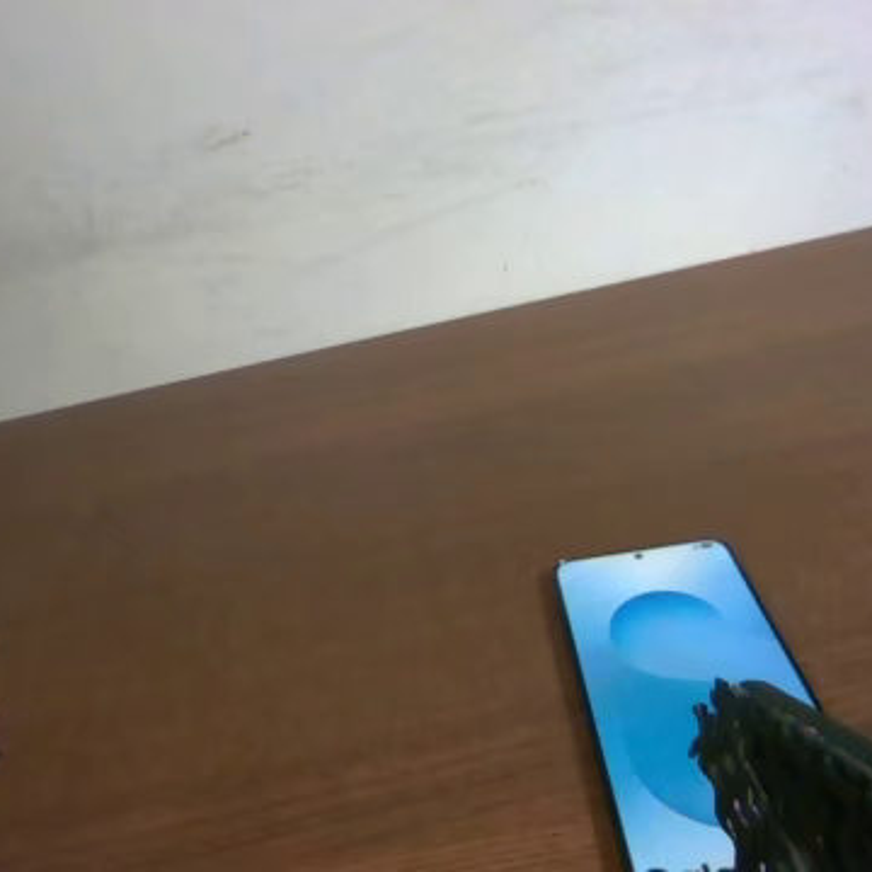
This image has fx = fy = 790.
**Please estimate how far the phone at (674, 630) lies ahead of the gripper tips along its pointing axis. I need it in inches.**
6.7 in

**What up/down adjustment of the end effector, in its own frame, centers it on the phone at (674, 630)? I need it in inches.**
5.1 in down

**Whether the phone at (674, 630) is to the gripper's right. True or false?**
true

